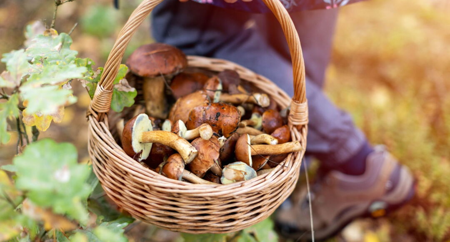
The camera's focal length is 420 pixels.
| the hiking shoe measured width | 4in |
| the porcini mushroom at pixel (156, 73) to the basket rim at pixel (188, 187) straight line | 7in |
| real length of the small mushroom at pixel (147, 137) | 4in |
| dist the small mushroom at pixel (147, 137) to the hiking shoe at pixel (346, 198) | 19in |
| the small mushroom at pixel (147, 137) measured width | 2in |
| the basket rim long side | 10in |
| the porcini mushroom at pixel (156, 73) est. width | 3in |
